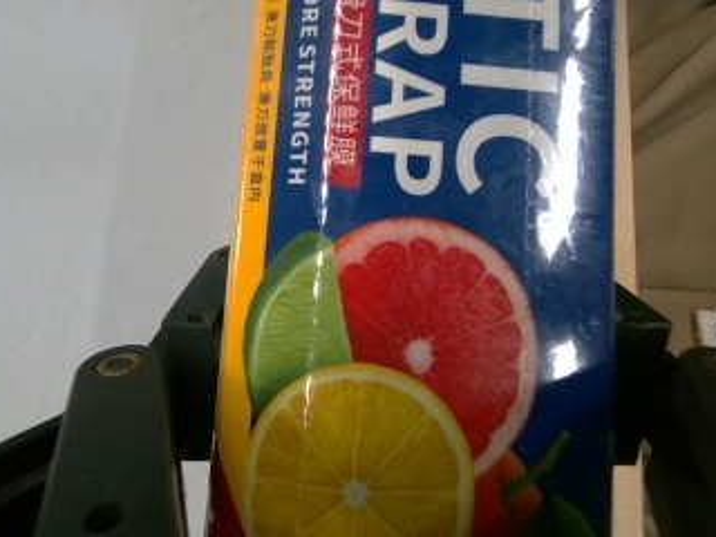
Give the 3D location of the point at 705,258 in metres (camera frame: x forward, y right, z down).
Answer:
(0.196, 0.138, -0.004)

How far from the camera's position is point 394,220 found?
0.073 meters

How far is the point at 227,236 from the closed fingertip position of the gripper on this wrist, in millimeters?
75

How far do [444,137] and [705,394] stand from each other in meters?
0.050

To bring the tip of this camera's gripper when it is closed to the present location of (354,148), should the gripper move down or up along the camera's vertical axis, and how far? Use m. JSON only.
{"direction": "up", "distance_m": 0.020}

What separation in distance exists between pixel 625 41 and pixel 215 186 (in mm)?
184

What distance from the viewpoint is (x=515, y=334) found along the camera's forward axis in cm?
7.1

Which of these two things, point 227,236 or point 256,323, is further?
point 227,236

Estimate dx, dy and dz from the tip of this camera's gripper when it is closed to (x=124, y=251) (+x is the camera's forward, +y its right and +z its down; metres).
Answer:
(0.050, -0.085, -0.008)

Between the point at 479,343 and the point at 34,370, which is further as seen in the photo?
the point at 34,370

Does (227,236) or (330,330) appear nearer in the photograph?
(330,330)

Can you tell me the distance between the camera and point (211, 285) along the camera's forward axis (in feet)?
0.286

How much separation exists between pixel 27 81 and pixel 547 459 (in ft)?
0.647

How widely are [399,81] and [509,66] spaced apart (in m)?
0.017

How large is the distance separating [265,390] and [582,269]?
0.164 ft

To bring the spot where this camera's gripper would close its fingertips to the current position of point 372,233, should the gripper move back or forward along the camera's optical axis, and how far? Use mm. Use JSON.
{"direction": "back", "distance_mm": 40}

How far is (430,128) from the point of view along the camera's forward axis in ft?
0.243

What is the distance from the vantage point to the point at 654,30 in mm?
229

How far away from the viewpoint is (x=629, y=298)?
0.085 meters

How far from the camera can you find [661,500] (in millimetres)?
70

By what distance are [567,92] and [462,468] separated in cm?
5.8

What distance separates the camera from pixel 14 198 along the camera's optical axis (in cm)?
16.1

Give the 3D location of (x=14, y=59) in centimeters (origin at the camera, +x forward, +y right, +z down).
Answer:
(16.7, -12.3, -7.5)

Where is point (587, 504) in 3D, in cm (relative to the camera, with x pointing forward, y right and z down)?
(7.0, 3.3, 3.4)

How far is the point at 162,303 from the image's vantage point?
0.526 feet
